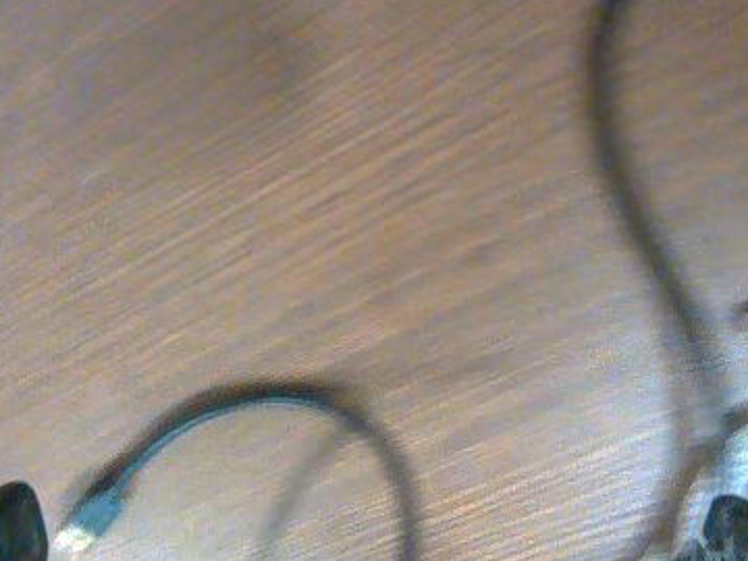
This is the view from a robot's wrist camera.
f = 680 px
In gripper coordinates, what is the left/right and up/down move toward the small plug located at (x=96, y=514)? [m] 0.119 m to the left and 0.136 m down
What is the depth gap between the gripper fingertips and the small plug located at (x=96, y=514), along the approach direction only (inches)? approx. 5.6 in
